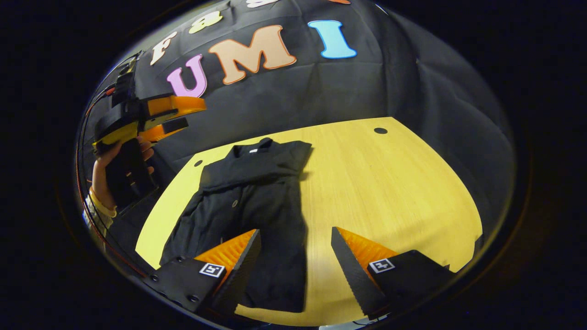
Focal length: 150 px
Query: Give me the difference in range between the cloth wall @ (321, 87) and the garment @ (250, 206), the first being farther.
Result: 23.3 centimetres
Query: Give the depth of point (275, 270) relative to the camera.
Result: 20.0 centimetres
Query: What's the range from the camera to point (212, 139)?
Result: 76.5 centimetres
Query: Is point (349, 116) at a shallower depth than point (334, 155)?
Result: no
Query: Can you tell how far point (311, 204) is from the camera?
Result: 30.0 centimetres
